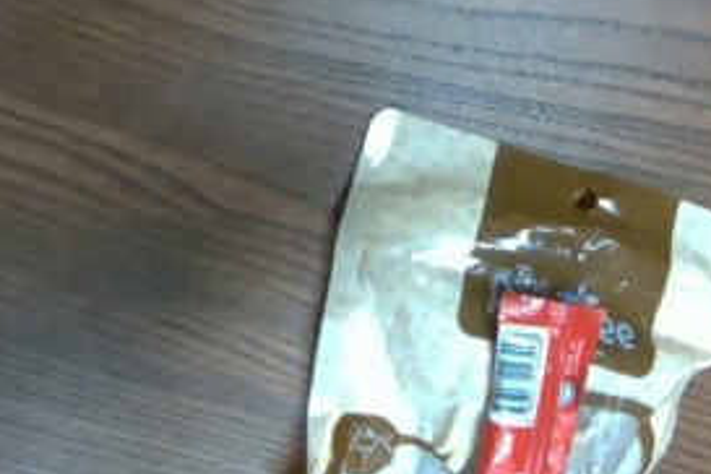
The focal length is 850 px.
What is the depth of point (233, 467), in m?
0.29
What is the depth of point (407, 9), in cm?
27.6
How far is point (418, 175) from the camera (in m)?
0.28
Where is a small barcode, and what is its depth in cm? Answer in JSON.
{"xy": [519, 368], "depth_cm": 26.4}
